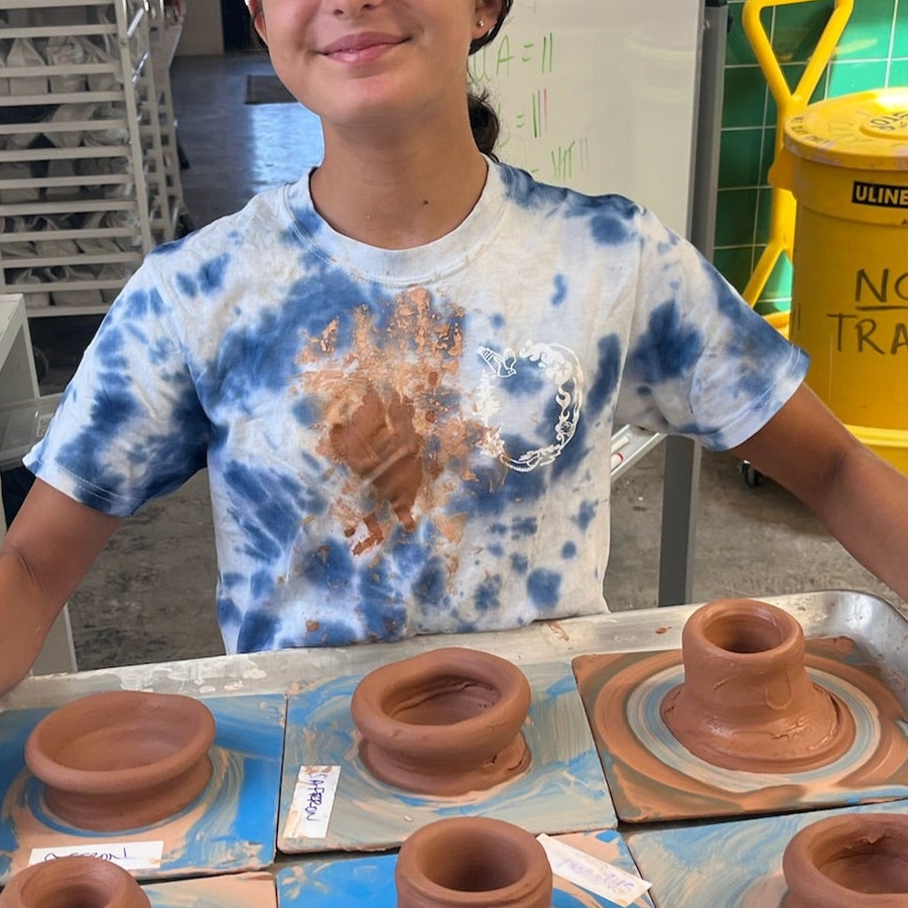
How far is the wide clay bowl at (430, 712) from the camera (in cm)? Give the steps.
Edges: (351, 714), (527, 714)
True span ≈ 13.1 cm
Apparent span = 527 − 351 = 176 px
Focal length ≈ 1400 px
Depth = focal length × true span ÷ apparent span = 1400 × 13.1 ÷ 176 = 104.2 cm
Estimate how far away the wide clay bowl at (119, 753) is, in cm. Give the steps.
Edges: (25, 761), (210, 761)
True span ≈ 13.8 cm
Apparent span = 210 − 25 = 185 px
Depth = focal length × true span ÷ apparent span = 1400 × 13.8 ÷ 185 = 104.4 cm
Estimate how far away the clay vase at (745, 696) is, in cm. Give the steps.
Edges: (662, 717), (851, 717)
True span ≈ 14.3 cm
Apparent span = 851 − 662 = 189 px
Depth = focal length × true span ÷ apparent span = 1400 × 14.3 ÷ 189 = 105.9 cm
